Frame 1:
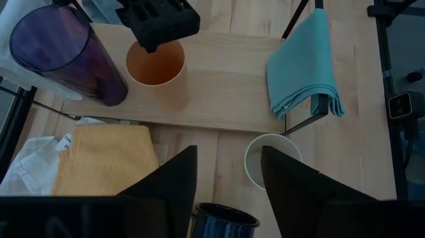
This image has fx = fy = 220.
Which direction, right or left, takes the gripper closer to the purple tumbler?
left

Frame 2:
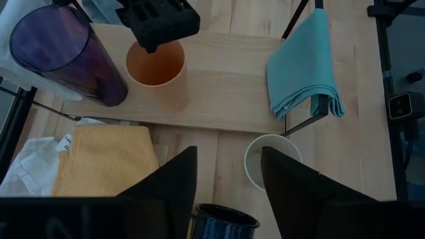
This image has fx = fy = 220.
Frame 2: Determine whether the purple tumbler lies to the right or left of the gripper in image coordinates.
left

